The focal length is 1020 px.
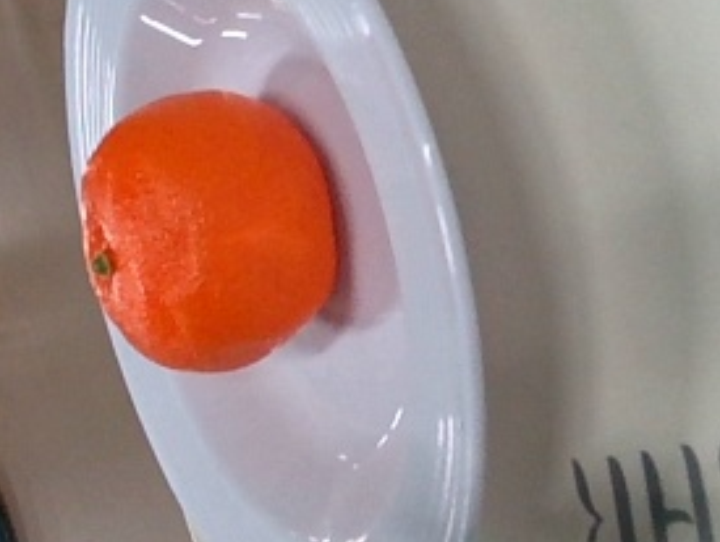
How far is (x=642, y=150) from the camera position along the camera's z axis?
183mm

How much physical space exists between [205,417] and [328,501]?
0.226 feet

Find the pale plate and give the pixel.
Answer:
(396, 367)

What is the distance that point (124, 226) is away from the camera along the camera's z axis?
250 mm

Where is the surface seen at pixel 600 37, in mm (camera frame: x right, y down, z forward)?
(44, -42, 184)

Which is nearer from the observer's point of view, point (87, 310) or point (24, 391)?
point (87, 310)

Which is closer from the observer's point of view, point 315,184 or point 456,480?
point 456,480

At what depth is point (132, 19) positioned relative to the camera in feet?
0.962

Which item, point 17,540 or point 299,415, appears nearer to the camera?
point 299,415

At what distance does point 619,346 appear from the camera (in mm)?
201

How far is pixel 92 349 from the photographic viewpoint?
54.5 cm

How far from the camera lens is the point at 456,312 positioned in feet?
0.583

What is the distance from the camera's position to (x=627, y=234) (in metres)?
0.192

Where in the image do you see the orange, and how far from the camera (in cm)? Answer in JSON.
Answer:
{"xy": [210, 234], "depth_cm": 24.1}

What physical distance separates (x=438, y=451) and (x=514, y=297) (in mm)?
40

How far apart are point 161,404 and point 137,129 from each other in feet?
0.423

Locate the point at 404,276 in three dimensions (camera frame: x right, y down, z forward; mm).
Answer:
(8, 1, 198)

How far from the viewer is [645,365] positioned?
0.646ft

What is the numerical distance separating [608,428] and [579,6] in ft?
0.278
